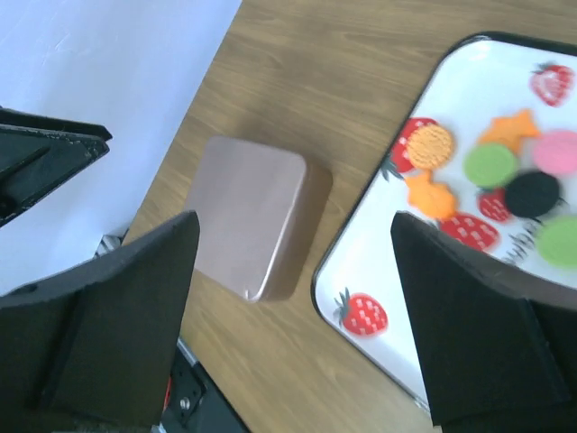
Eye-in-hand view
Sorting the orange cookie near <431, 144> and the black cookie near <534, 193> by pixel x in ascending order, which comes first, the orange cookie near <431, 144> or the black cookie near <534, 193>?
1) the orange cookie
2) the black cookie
1
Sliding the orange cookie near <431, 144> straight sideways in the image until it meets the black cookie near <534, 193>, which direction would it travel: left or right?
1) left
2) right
2
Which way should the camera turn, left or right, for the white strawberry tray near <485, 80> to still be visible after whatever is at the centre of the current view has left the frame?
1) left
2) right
2
